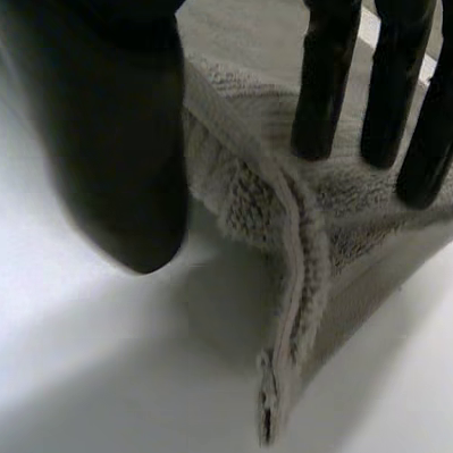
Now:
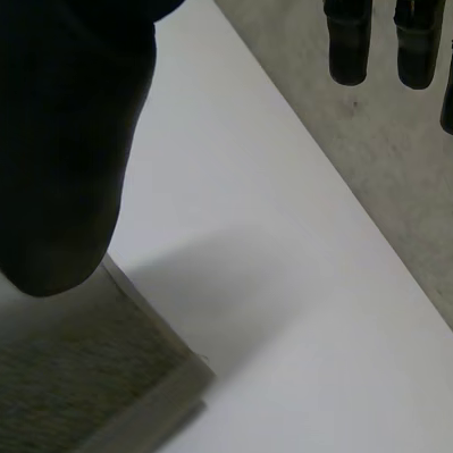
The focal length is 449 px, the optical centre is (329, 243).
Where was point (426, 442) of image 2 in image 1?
out of view
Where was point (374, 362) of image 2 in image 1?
out of view
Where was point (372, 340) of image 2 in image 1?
out of view
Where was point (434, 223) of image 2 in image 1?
out of view
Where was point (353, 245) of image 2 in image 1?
out of view
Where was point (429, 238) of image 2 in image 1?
out of view
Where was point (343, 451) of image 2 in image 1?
out of view
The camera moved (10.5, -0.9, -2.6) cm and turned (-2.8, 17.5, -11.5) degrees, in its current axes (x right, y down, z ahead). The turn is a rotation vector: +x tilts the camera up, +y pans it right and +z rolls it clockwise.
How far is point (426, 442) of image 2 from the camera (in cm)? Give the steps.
In image 1: out of view, so can't triangulate
Estimated depth ≈ 44.6 cm
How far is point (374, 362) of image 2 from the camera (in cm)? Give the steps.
In image 1: out of view, so can't triangulate
Estimated depth ≈ 45.5 cm
